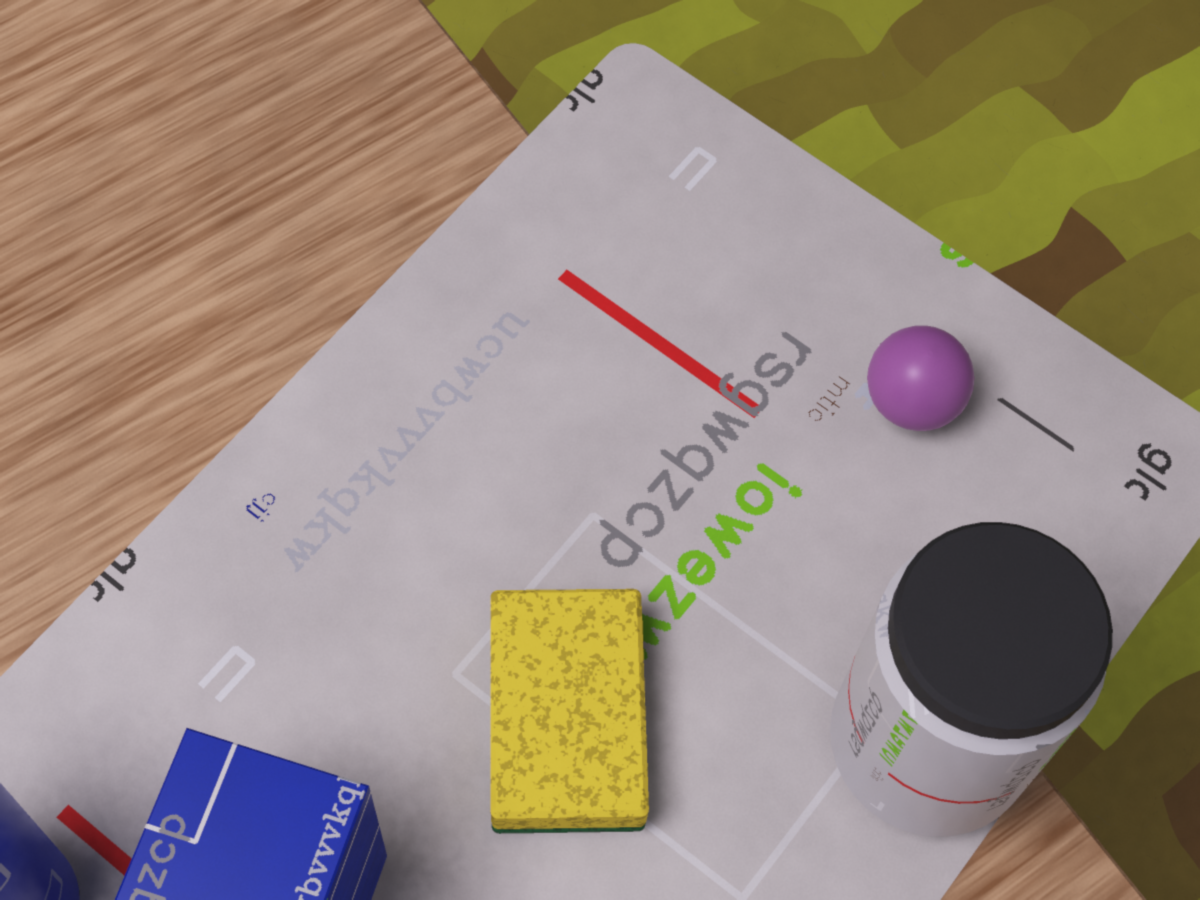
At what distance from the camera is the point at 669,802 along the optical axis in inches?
29.57

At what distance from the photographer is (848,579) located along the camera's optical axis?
2.598 ft

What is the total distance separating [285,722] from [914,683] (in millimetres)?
252

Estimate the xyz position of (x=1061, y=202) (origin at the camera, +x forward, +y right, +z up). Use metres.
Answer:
(1.671, 0.387, 0.207)

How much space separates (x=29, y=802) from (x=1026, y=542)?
1.236ft

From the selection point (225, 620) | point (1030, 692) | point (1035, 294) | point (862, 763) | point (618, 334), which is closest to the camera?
point (1030, 692)

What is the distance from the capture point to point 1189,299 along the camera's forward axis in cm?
163.6

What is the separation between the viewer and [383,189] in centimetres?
86.2

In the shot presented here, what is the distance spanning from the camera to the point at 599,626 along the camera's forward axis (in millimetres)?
753

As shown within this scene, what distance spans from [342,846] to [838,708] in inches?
7.88

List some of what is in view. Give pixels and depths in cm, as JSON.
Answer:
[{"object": "jar", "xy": [970, 677], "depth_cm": 63.6}]

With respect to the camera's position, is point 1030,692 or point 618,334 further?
point 618,334

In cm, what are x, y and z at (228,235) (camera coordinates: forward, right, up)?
(85.0, -15.8, 9.1)

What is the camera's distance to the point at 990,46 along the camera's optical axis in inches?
68.38

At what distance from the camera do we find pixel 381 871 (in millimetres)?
735

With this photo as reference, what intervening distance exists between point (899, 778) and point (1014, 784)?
0.040 meters

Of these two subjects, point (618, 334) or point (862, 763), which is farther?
point (618, 334)

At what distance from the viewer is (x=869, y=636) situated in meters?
0.676
